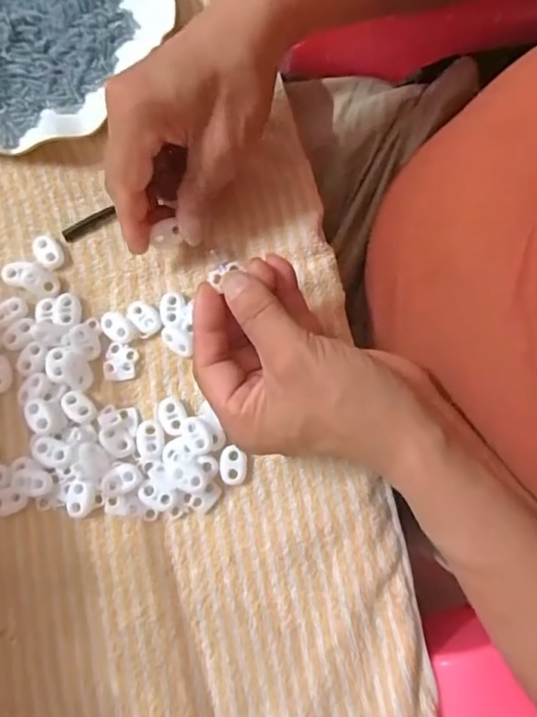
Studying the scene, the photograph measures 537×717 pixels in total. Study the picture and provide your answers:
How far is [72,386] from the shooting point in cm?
33.2

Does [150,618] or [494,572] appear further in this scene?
[150,618]

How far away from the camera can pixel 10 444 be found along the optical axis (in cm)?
33.1

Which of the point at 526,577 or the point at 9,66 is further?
the point at 9,66

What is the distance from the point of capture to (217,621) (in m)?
0.312

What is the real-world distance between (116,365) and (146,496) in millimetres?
79

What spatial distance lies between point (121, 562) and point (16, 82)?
304mm

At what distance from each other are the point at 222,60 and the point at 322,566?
0.893 ft

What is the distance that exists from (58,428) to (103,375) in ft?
0.128

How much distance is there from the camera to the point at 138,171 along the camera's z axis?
29.3 centimetres

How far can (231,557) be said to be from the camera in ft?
1.037

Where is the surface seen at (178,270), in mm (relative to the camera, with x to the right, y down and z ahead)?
(-54, -53, 344)

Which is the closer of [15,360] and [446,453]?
[446,453]

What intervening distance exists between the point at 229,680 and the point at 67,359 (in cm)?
20.0

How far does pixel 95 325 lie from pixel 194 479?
0.112 m

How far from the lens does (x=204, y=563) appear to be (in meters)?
0.317

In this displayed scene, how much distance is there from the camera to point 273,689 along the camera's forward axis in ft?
0.991

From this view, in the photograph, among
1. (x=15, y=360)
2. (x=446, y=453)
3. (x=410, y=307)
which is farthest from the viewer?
(x=15, y=360)

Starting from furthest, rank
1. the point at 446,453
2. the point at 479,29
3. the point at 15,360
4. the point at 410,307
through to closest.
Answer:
the point at 479,29, the point at 15,360, the point at 410,307, the point at 446,453

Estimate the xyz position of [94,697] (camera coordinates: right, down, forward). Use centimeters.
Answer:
(-9.5, 18.7, 31.2)

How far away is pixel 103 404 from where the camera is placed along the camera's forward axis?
0.335 m

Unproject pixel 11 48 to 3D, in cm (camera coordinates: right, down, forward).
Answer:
(-16.4, -19.8, 36.5)

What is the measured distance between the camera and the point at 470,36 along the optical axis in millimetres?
411
